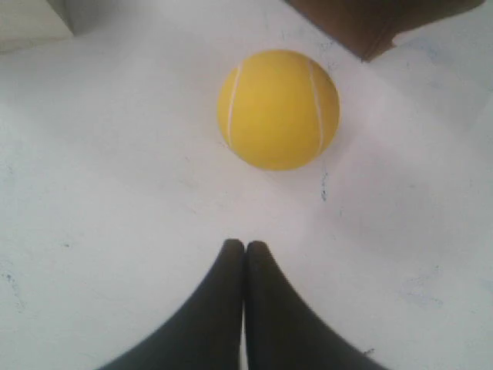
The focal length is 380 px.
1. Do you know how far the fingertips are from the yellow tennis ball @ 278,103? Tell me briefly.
Looks like 2.9 inches.
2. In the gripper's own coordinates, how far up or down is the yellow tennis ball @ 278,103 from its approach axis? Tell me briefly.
The gripper should go 1.6 inches up.
